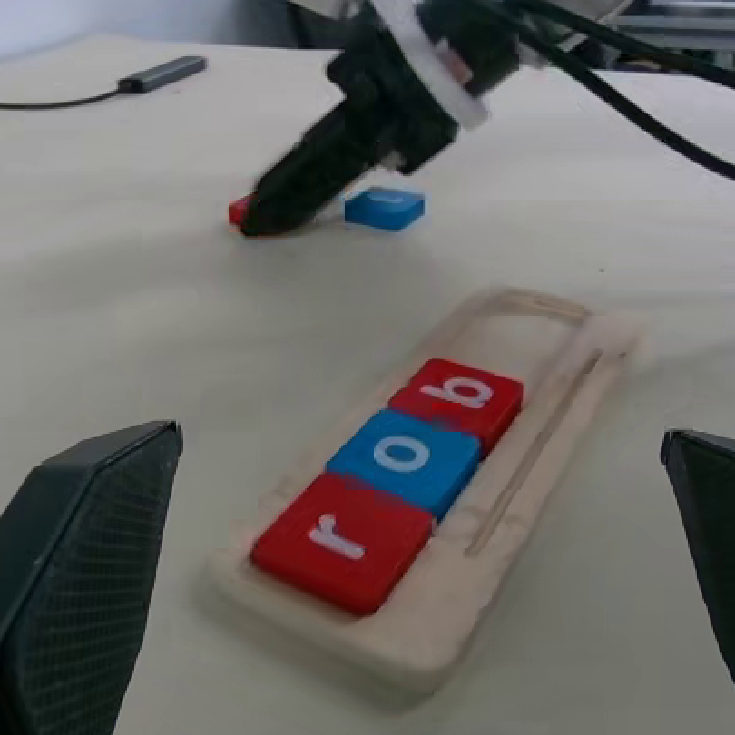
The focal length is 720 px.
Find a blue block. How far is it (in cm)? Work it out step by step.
Position in the image: (387, 209)
Endpoints: (343, 204), (423, 214)
Size in the image = √((423 - 343)² + (214 - 204)²) = 81 px
True size ≈ 4.1 cm
Distance from the camera = focal length × true size / size in the image = 720 × 4.1 / 81 = 36.4 cm
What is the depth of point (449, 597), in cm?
16.6
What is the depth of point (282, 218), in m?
0.34
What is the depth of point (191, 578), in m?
0.18
